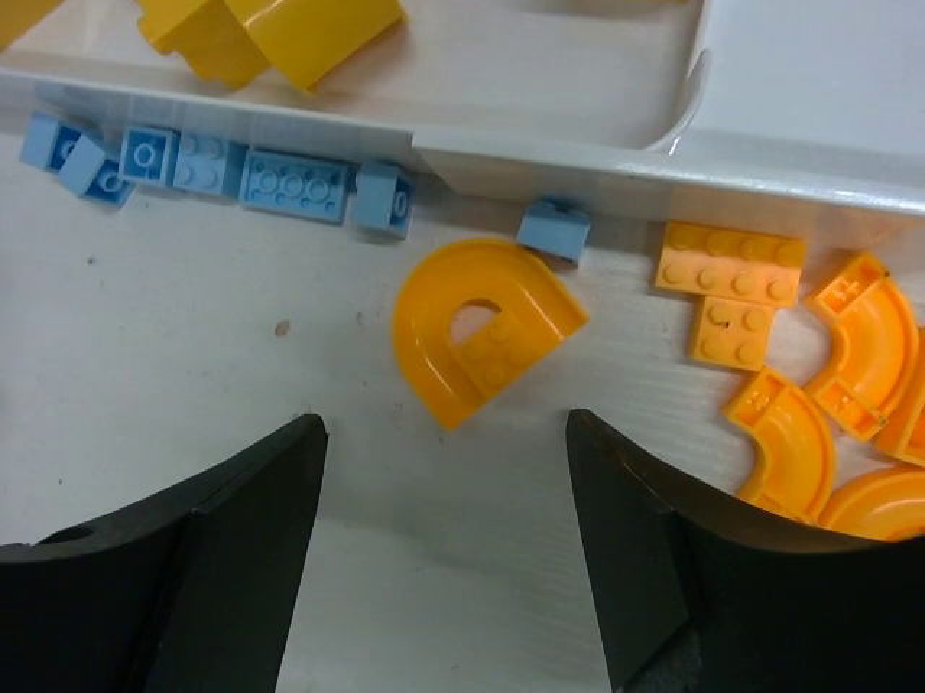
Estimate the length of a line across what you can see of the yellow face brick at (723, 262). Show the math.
True size: about 3.1 cm
Edge pixels: (662, 252), (799, 275)
Apparent size = sqrt((799 - 662)^2 + (275 - 252)^2) = 139 px
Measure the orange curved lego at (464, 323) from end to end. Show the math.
True size: about 4.7 cm
Edge pixels: (403, 372), (541, 262)
Apparent size = sqrt((541 - 403)^2 + (372 - 262)^2) = 176 px
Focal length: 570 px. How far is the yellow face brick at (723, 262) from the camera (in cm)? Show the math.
Distance = focal length * true size / apparent size = 570 * 3.1 / 139 = 12.7 cm
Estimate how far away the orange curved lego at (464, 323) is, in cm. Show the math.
Distance = focal length * true size / apparent size = 570 * 4.7 / 176 = 15.2 cm
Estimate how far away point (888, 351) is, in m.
0.131
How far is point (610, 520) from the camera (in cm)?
10.7
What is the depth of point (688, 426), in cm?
14.7
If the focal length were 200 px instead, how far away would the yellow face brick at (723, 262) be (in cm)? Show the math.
Distance = focal length * true size / apparent size = 200 * 3.1 / 139 = 4.5 cm
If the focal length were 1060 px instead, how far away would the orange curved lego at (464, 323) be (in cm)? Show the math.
Distance = focal length * true size / apparent size = 1060 * 4.7 / 176 = 28.3 cm
